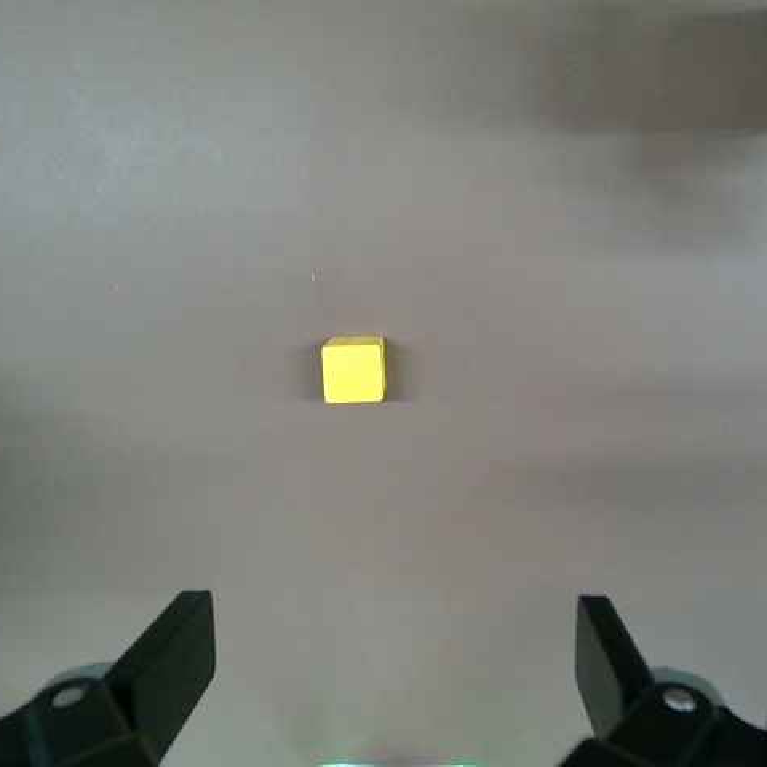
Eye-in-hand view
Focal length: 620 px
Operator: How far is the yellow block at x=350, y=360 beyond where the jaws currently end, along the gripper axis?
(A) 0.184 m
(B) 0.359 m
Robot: B
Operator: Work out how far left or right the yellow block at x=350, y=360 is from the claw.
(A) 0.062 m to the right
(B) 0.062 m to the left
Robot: B
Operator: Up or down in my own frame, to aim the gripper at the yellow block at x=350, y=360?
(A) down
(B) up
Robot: B
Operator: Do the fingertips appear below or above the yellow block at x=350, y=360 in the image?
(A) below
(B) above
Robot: A
